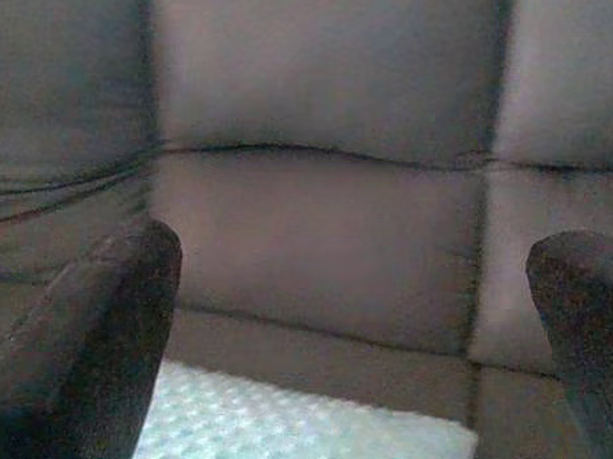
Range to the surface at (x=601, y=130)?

It's about 64.3 cm away.

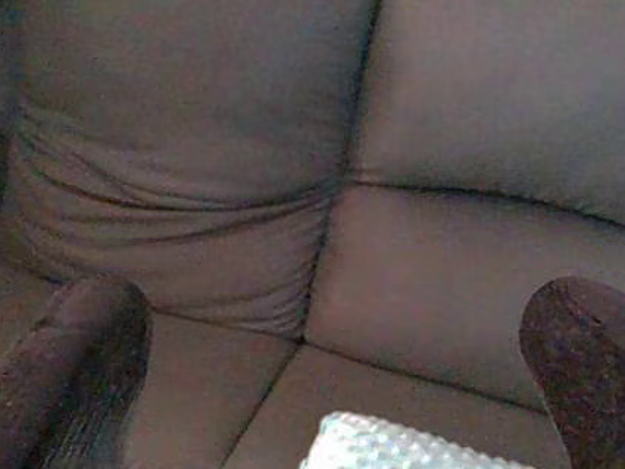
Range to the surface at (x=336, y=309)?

It's about 84.0 cm away.

